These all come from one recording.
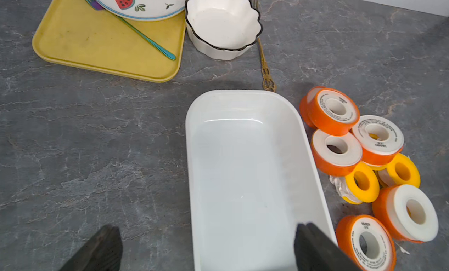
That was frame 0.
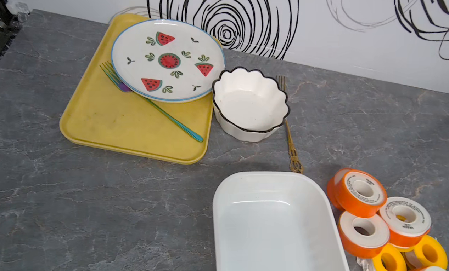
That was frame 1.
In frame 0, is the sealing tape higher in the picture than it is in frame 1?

Yes

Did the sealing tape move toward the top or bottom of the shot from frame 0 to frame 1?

Bottom

